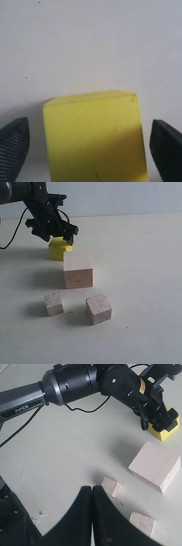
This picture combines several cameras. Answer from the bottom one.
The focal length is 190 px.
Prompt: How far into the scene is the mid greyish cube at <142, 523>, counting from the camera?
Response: 0.411 m

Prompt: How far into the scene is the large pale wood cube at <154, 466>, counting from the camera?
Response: 0.413 m

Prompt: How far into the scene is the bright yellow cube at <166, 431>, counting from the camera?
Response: 0.477 m

